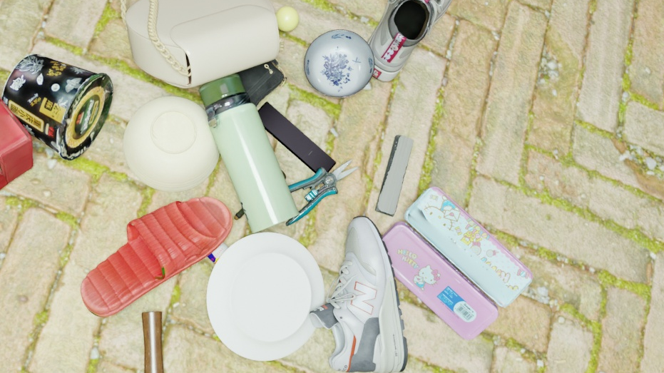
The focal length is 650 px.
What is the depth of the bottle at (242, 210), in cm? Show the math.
Edges: (234, 219), (285, 173)
Actual size across the line of sight ≈ 10.6 cm
Size in pixels = sqrt((285 - 234)^2 + (219 - 173)^2) = 69 px
Distance = focal length * actual size / size in pixels = 650 * 10.6 / 69 = 99.9 cm
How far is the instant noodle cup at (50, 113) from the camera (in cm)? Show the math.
Edges: (2, 93), (104, 122)
Actual size across the line of sight ≈ 15.4 cm
Size in pixels = sqrt((104 - 2)^2 + (122 - 93)^2) = 106 px
Distance = focal length * actual size / size in pixels = 650 * 15.4 / 106 = 94.4 cm
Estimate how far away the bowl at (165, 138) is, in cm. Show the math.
Edges: (123, 149), (218, 150)
Actual size across the line of sight ≈ 14.3 cm
Size in pixels = sqrt((218 - 123)^2 + (150 - 149)^2) = 95 px
Distance = focal length * actual size / size in pixels = 650 * 14.3 / 95 = 97.8 cm
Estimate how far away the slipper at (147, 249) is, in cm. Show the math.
Edges: (81, 297), (226, 206)
Actual size across the line of sight ≈ 24.6 cm
Size in pixels = sqrt((226 - 81)^2 + (297 - 206)^2) = 171 px
Distance = focal length * actual size / size in pixels = 650 * 24.6 / 171 = 93.5 cm
